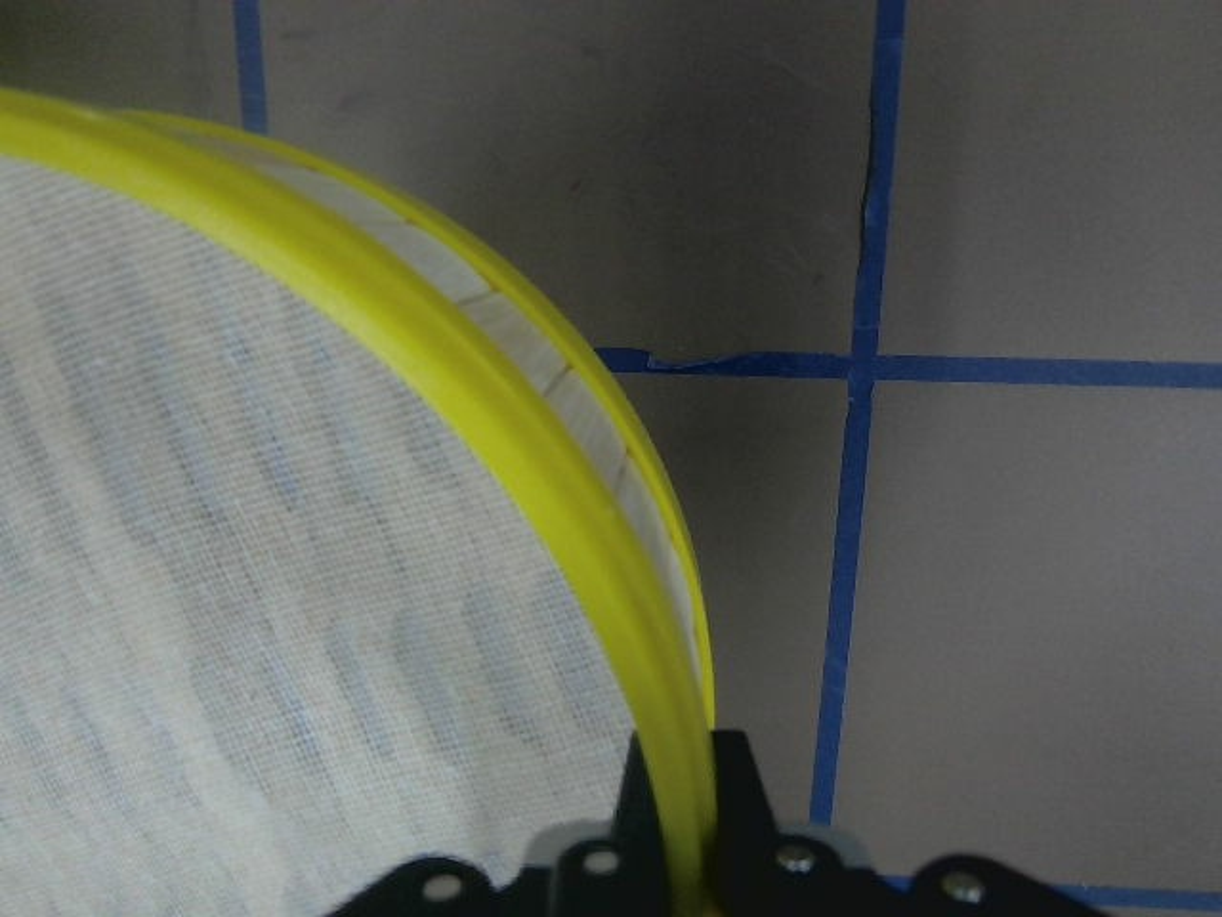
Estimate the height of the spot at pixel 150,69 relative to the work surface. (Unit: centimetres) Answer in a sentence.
Relative to the work surface, the height of the spot at pixel 150,69 is 0.0 cm.
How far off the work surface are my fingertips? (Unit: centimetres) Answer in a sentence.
To bring its tips level with the work surface, the hand must descend 20.8 cm.
